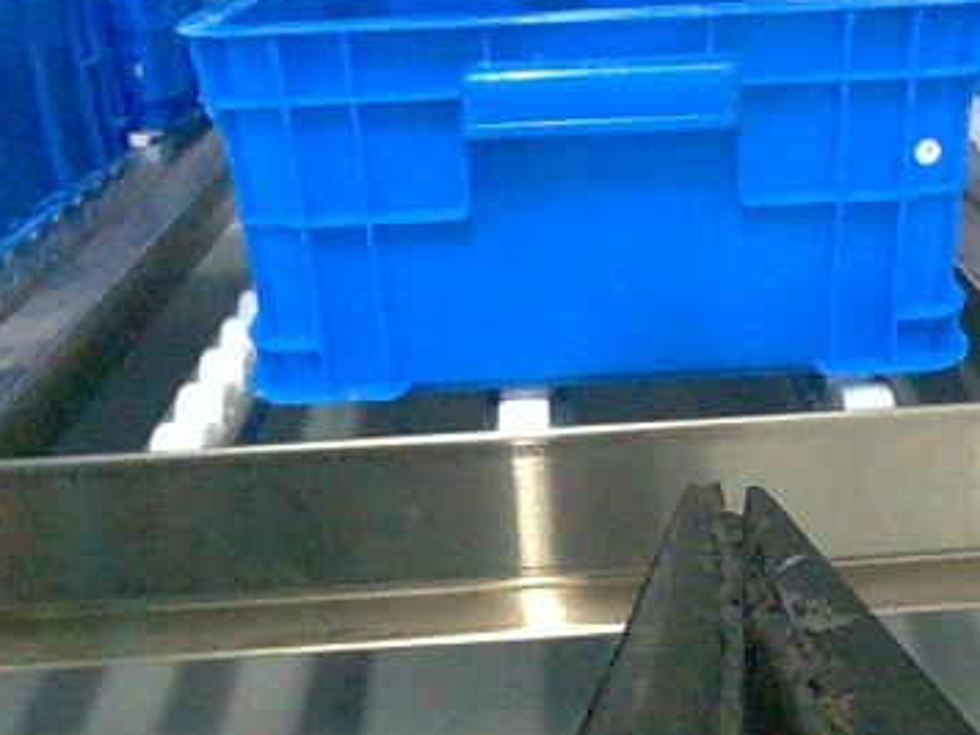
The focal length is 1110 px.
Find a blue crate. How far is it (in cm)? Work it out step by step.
Position in the image: (658, 142)
Opposite edges: (232, 169), (968, 130)
Size in pixels = sqrt((968 - 232)**2 + (169 - 130)**2) = 737 px
Physical size ~ 29.2 cm
Distance = focal length * physical size / size in pixels = 1110 * 29.2 / 737 = 44.0 cm
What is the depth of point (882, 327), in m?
0.477
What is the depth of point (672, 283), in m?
0.464
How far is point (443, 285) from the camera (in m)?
0.459
